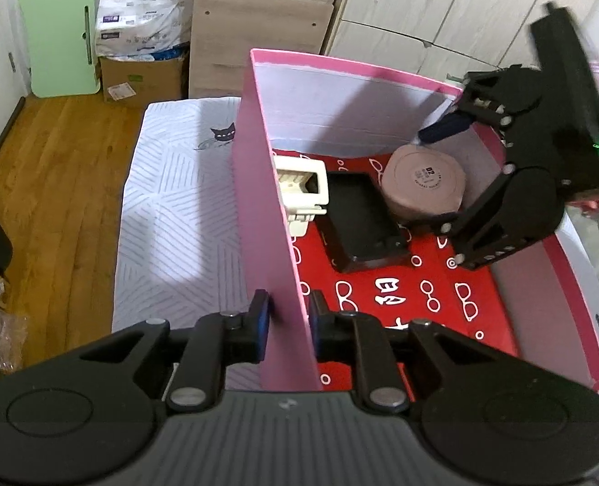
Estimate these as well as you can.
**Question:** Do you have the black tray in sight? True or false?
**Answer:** True

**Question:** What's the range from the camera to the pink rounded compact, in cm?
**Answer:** Roughly 26.1 centimeters

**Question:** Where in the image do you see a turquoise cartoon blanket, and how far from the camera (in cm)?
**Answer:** Not in view

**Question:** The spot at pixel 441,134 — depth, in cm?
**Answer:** Roughly 24.9 centimeters

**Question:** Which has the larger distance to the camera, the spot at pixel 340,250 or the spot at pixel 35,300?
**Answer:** The spot at pixel 35,300

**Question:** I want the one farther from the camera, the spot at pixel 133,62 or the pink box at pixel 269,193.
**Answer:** The spot at pixel 133,62

